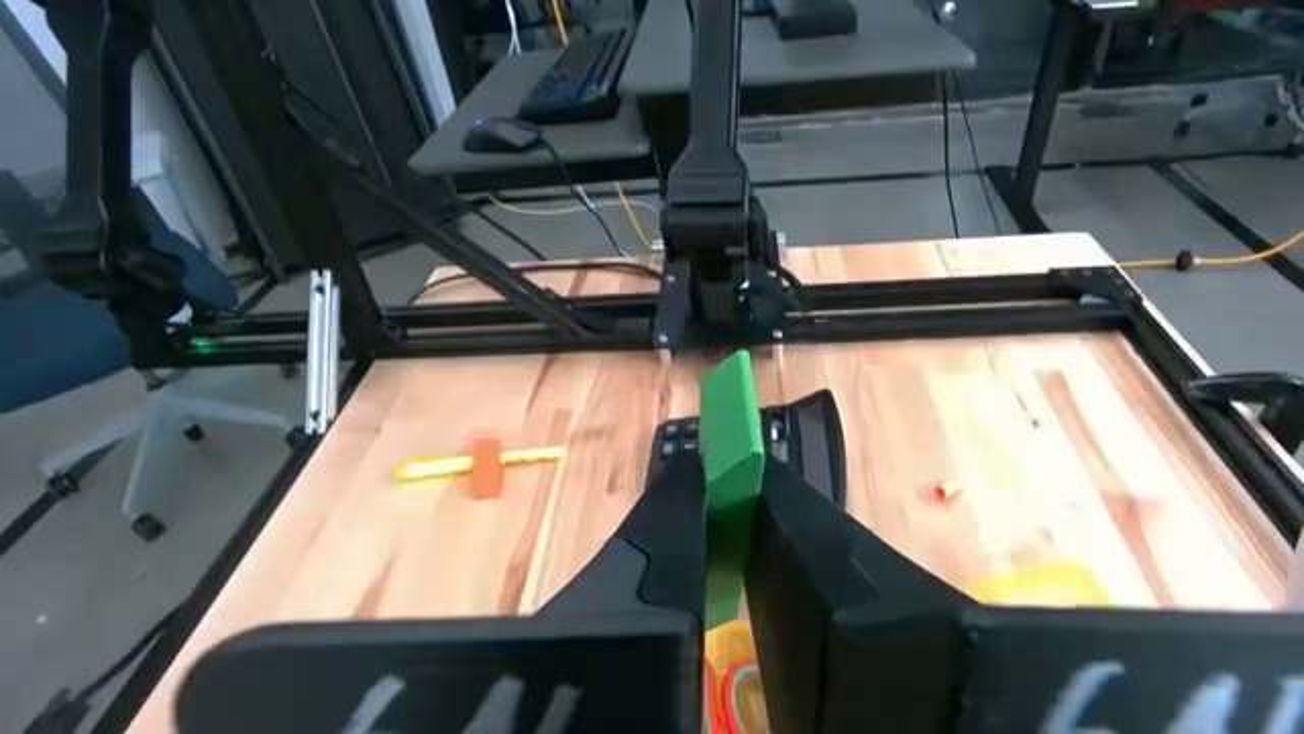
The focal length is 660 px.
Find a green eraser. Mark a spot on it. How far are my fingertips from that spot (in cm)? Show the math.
Where the fingertips would meet: at (729, 478), depth ≈ 10.9 cm
Green eraser: at (730, 445), depth ≈ 9.2 cm
Forward = object depth - fingertip depth = 9.2 - 10.9 = -1.7 cm
Right of the fingertips ≈ -0.1 cm
Down from the fingertips ≈ -0.8 cm
Straight-line distance = √(forward² + right² + down²) = √((-1.7)² + (-0.1)² + (-0.8)²) = 1.9 cm
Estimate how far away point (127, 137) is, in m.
0.638
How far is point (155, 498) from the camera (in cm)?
169.8
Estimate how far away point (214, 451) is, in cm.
183.7
